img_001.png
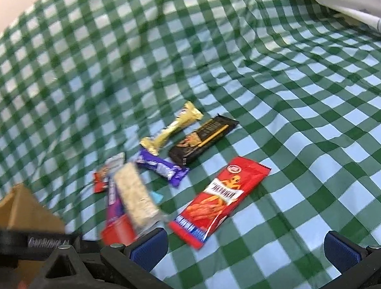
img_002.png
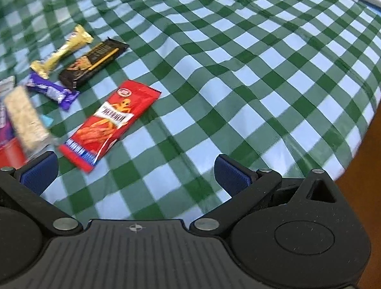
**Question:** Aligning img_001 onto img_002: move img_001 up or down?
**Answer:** Up

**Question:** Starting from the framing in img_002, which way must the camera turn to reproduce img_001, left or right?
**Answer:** Left

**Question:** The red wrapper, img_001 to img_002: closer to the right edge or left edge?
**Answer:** Left edge

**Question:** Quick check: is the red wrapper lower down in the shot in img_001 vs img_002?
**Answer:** Yes

